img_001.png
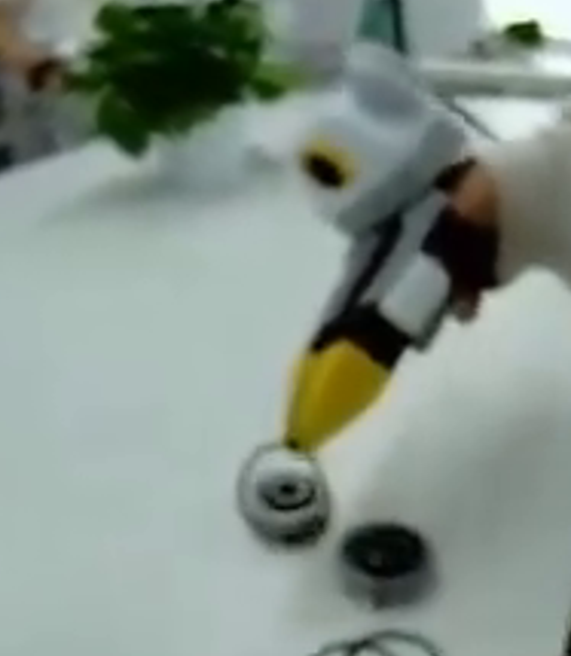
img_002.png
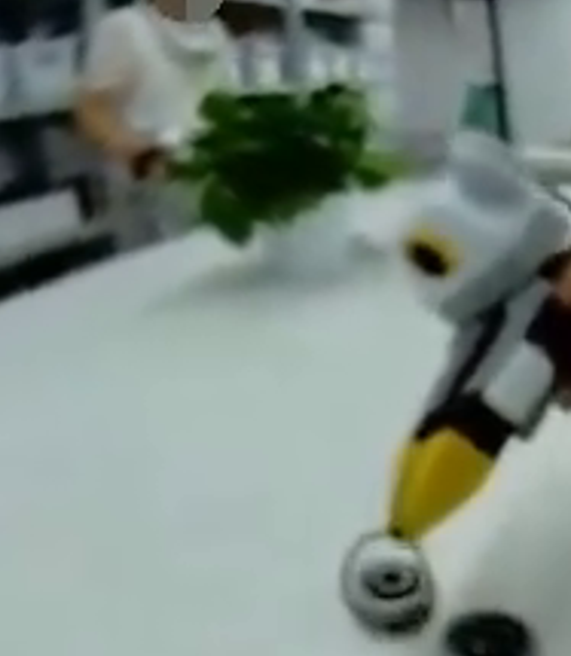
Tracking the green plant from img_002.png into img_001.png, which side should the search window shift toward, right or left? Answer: left
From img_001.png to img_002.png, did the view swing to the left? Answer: yes
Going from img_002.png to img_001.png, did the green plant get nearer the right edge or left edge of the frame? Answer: left edge
